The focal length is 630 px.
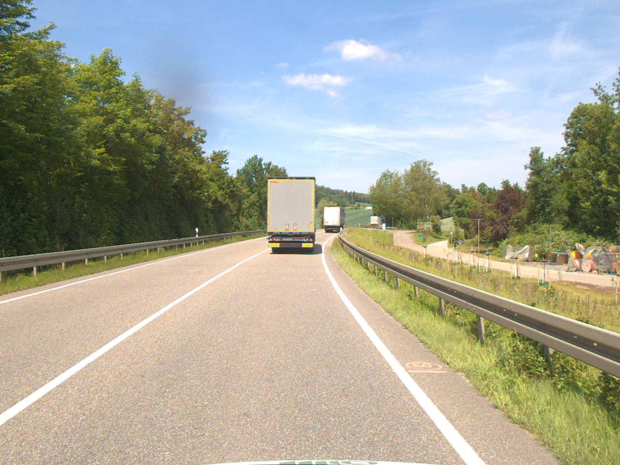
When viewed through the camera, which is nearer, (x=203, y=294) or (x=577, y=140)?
(x=203, y=294)

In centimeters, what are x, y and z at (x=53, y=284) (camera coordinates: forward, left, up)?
(1604, 663, -129)

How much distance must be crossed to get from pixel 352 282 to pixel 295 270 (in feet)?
15.1

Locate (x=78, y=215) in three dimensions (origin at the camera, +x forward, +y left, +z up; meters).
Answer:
(28.14, 10.51, 0.74)

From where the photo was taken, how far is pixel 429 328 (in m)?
8.86

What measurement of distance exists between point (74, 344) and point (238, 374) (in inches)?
114

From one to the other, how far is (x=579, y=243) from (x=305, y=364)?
70892 millimetres

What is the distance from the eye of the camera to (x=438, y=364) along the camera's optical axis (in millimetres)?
7128

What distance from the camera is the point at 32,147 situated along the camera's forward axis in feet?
75.8

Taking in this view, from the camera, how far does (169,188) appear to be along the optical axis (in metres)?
41.8

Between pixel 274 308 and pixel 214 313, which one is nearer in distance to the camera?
pixel 214 313

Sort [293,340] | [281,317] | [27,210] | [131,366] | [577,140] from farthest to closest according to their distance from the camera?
1. [577,140]
2. [27,210]
3. [281,317]
4. [293,340]
5. [131,366]

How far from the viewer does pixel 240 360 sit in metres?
7.12

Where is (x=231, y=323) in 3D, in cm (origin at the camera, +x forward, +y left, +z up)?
(996, 126, -138)

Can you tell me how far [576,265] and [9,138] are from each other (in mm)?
55030

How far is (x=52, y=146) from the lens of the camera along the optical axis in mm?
25390

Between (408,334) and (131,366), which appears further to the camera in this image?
(408,334)

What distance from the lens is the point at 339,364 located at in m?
7.10

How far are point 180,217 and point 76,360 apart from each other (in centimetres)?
4131

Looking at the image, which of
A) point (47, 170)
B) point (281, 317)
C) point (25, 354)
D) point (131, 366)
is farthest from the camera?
point (47, 170)

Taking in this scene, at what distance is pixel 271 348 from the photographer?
792 centimetres

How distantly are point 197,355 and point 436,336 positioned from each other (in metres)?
3.16

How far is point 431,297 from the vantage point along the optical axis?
38.1ft
